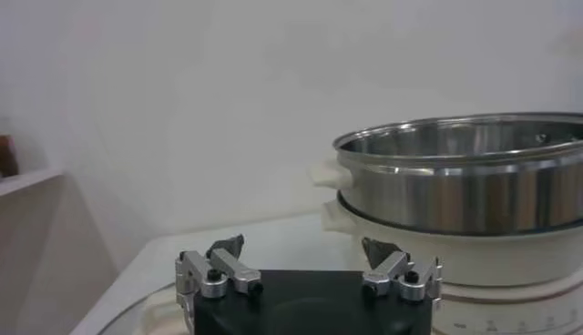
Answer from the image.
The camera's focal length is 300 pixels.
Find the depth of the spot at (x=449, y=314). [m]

~0.323 m.

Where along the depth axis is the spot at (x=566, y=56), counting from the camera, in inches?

~27.0 in.

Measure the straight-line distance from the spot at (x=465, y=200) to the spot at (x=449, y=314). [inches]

~5.3 in.

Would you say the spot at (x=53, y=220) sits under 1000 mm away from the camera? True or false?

True.

